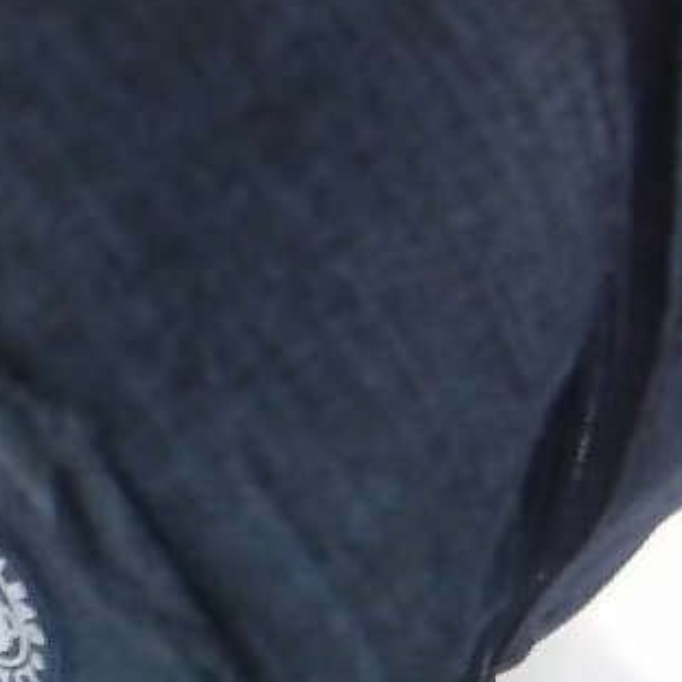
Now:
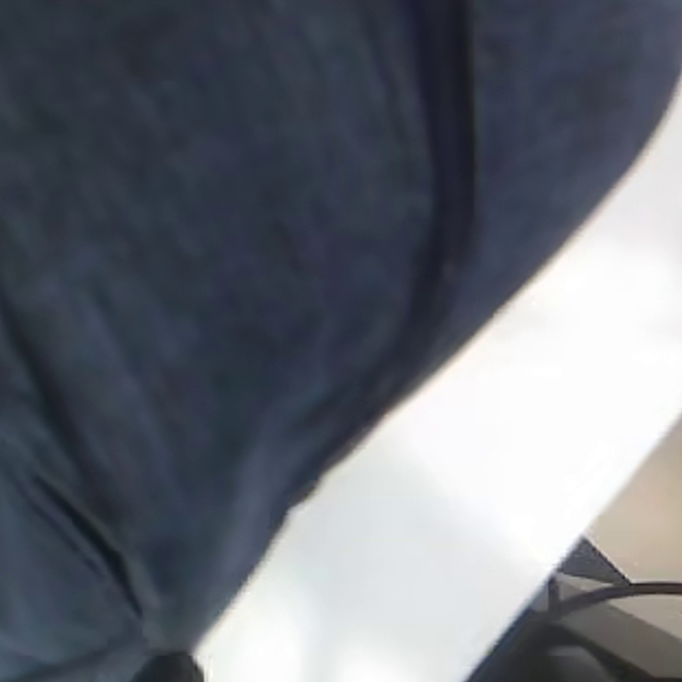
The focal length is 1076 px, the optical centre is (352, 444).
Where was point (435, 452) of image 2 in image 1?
[634, 594]
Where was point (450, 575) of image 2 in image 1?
out of view
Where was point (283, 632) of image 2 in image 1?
out of view
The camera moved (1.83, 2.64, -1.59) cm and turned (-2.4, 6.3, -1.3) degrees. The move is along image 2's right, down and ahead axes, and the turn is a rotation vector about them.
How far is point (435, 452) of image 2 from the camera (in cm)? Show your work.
In image 1: (634, 594)
Lens distortion: small
Corrected for the turn = (634, 594) rotated by (2.4, -6.3, 1.3) degrees = (507, 550)
Parallax in y = 550 - 452 = 98 px
Pixels from centre = 550 - 444 = 106 px
Depth = (focal length * move down - pixels from centre * move ahead) / parallax = (1076 * 2.64 - 106 * (-1.59)) / 98 = (2840.64 - (-168.54)) / 98 = 3009.18 / 98 = 30.7 cm
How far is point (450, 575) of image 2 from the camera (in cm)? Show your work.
In image 1: out of view, so can't triangulate
Depth ~ 30.7 cm
